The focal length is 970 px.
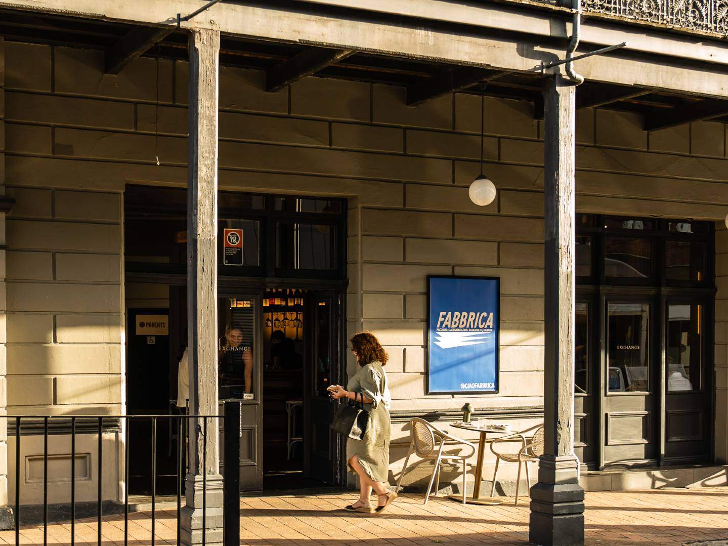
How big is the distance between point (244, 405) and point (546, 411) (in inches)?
119

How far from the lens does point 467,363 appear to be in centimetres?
1007

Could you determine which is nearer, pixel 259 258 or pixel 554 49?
pixel 554 49

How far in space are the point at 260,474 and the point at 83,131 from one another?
3658mm

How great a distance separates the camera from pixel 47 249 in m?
8.20

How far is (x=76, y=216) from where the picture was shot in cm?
833

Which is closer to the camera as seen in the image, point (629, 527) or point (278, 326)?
point (629, 527)

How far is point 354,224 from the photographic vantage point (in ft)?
31.6

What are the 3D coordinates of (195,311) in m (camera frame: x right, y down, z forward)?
(-1.13, 0.26, 6.47)

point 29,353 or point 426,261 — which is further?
point 426,261

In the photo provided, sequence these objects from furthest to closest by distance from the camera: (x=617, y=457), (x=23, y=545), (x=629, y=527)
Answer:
(x=617, y=457) → (x=629, y=527) → (x=23, y=545)

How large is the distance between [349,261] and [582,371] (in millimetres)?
3248

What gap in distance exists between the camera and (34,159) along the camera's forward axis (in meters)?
8.16

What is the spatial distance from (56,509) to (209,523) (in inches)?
95.0

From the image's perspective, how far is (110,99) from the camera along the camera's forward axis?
8503 millimetres

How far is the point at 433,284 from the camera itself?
9.88 metres

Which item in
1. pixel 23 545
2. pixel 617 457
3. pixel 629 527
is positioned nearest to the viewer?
pixel 23 545

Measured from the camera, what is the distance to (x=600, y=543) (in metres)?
7.96

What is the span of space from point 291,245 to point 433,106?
2.09m

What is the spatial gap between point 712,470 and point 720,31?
17.7ft

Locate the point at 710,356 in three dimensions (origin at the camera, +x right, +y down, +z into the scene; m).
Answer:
(4.18, 1.01, 11.78)

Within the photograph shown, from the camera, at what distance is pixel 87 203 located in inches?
330

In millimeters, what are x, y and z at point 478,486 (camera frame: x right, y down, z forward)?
(1117, 2083, 9493)
